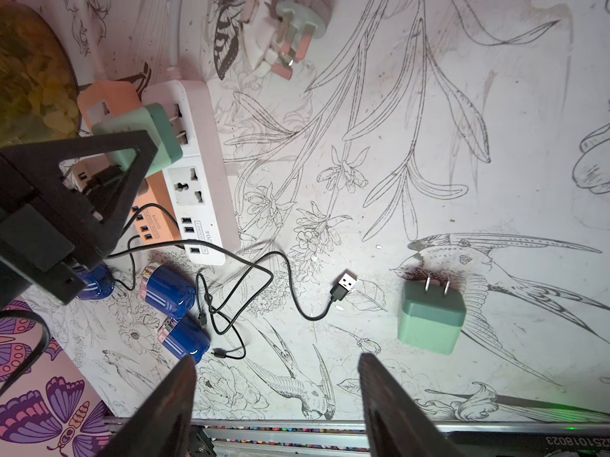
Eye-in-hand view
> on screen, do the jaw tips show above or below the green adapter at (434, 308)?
Below.
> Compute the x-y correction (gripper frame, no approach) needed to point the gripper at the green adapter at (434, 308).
4.6in right; 2.0in down.
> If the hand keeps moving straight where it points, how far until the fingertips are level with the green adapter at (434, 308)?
3.3in.
